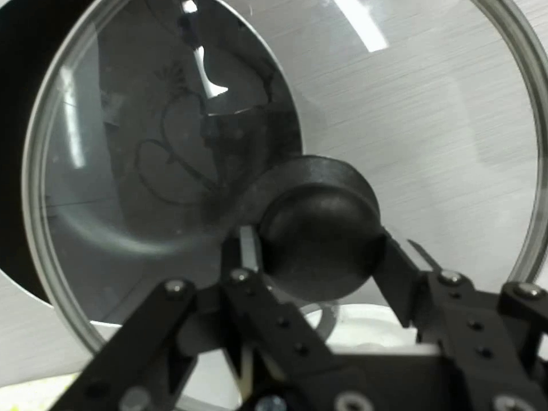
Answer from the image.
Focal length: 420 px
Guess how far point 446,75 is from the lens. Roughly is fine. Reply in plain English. Around 37 centimeters.
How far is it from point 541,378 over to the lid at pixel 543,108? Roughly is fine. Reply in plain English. Straight line: 12 centimeters.
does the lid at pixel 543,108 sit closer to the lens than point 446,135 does Yes
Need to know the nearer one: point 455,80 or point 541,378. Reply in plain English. Closer: point 541,378
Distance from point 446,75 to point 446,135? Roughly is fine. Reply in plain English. It comes to 5 centimeters.
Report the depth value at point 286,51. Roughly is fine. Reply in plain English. 35 centimeters.
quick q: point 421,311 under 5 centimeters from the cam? No
